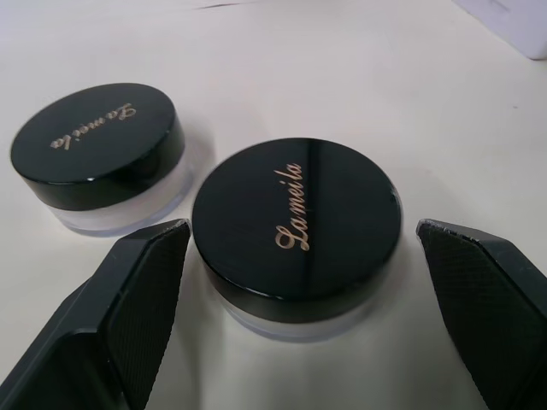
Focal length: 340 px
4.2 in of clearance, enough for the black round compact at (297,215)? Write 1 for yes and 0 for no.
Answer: 1
